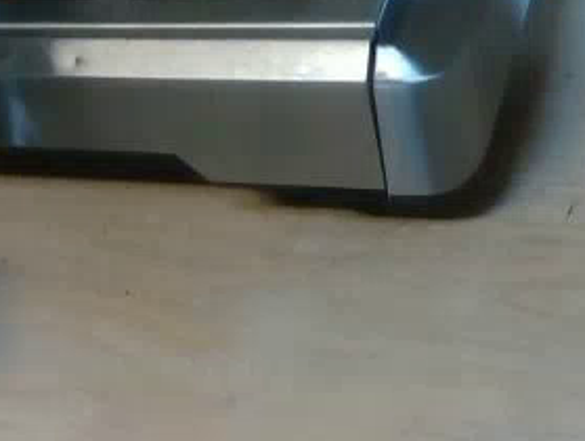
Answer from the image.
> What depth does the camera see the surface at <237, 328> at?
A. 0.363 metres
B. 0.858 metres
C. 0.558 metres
A. 0.363 metres
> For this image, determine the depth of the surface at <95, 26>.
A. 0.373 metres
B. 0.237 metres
A. 0.373 metres
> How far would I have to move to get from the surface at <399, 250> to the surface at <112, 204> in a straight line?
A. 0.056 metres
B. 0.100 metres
B. 0.100 metres
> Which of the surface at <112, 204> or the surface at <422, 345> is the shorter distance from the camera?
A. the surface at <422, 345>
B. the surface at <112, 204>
A. the surface at <422, 345>
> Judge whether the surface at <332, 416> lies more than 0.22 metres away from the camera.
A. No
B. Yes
B. Yes
